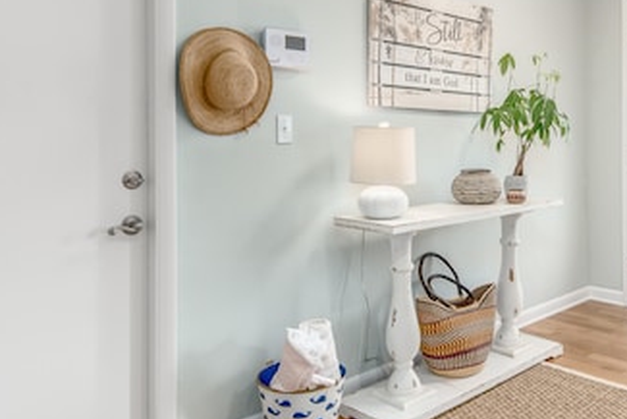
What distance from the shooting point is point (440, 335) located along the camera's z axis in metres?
2.70

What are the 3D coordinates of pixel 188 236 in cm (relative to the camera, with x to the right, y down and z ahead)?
(-42, 8, 224)

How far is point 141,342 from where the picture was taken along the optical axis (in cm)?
227

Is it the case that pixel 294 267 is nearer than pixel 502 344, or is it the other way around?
pixel 294 267

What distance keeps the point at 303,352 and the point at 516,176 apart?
4.87ft

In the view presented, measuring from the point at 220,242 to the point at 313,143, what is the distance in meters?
0.56

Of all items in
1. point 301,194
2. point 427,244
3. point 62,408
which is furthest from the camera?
point 427,244

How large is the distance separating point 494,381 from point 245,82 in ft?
5.64

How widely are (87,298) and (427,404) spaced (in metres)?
1.34

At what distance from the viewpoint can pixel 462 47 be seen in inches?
121

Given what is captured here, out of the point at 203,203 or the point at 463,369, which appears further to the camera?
the point at 463,369

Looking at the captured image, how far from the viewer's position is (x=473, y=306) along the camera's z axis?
2.80 metres

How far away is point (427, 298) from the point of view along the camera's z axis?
2875mm

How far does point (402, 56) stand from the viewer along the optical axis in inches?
111

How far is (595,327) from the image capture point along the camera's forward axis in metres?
3.54

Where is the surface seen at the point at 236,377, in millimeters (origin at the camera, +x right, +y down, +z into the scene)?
(-269, 609, 2421)

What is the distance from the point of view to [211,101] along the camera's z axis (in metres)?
2.18

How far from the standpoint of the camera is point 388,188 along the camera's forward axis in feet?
8.29

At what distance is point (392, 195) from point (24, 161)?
1.28 metres

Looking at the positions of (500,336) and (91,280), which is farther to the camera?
(500,336)

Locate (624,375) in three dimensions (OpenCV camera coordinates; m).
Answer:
(1.47, 0.78, 2.85)

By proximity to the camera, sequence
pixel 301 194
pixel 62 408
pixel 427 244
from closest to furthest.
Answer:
pixel 62 408
pixel 301 194
pixel 427 244

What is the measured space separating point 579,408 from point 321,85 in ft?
5.64
